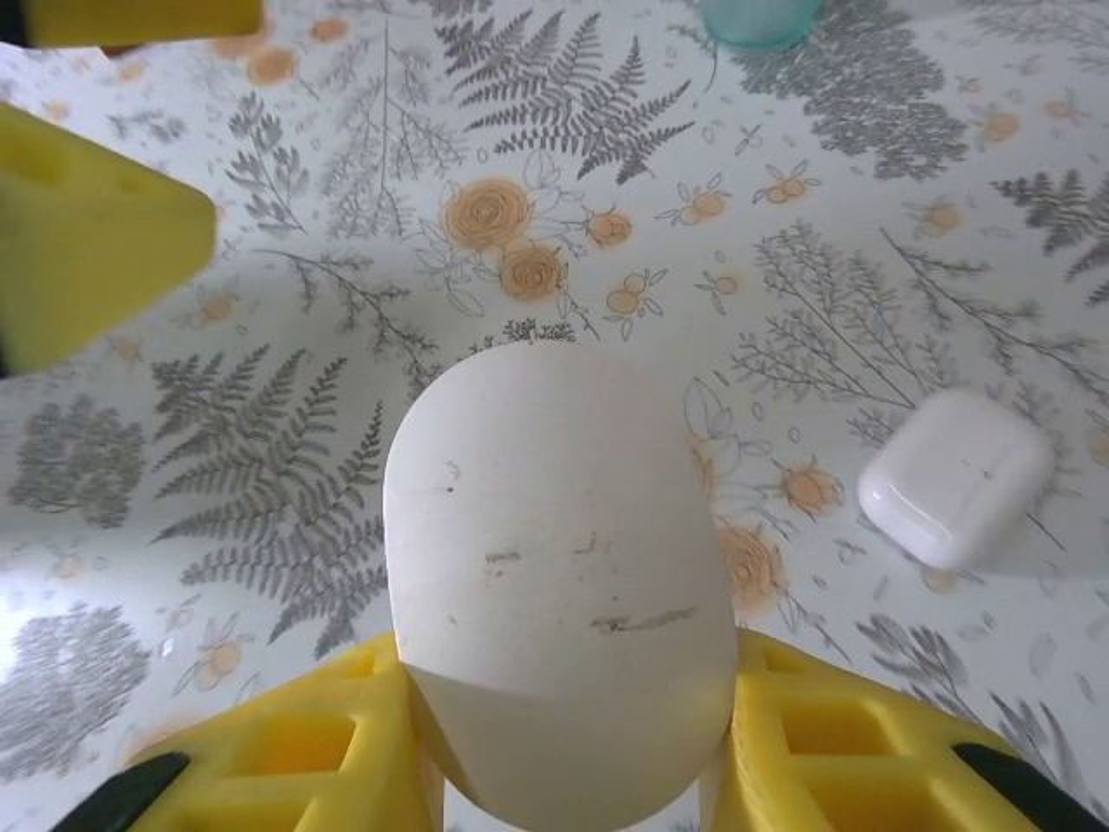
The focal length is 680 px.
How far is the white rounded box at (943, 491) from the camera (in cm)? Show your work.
True size ≈ 5.8 cm
Edge pixels: (899, 545), (1011, 411)
Size in pixels = √((1011 − 899)² + (545 − 411)²) = 175 px
Depth = focal length × true size ÷ size in pixels = 680 × 5.8 ÷ 175 = 22.5 cm
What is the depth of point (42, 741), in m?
0.236
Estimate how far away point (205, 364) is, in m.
0.295
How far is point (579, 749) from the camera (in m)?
0.077
